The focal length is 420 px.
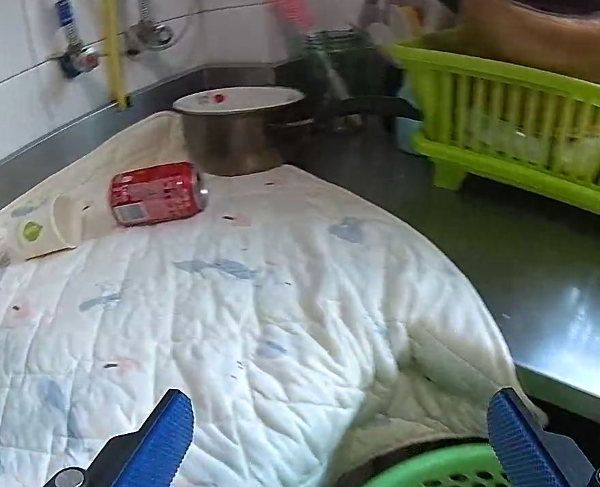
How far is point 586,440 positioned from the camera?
0.287 meters

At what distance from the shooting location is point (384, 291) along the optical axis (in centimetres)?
34.7

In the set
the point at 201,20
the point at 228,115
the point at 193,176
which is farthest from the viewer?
the point at 201,20

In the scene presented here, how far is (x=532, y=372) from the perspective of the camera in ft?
0.910

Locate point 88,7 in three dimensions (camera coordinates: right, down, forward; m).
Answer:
(-0.329, -0.365, 0.511)

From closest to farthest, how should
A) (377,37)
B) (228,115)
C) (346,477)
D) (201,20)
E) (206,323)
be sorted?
(206,323), (346,477), (228,115), (377,37), (201,20)

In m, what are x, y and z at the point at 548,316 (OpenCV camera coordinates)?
(0.216, 0.060, 0.317)

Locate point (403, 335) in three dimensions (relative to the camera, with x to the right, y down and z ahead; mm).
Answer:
(83, 74, 325)

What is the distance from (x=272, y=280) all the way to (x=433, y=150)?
247 mm

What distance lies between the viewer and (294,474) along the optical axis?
0.254 meters

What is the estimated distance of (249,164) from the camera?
0.560 m

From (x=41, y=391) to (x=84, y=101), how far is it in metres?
0.463

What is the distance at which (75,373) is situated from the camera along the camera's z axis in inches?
12.21

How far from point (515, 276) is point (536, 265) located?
35 millimetres

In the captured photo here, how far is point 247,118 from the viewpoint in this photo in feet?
1.707

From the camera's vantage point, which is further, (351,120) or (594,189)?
(351,120)

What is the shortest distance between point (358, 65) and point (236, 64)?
21.9 cm

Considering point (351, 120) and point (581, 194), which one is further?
point (351, 120)

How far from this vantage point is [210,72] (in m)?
0.729

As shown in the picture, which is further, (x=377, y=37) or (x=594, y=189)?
(x=377, y=37)

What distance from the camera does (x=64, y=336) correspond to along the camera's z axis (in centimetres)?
34.9

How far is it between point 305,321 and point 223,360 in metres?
0.072

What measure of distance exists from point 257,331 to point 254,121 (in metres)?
0.301
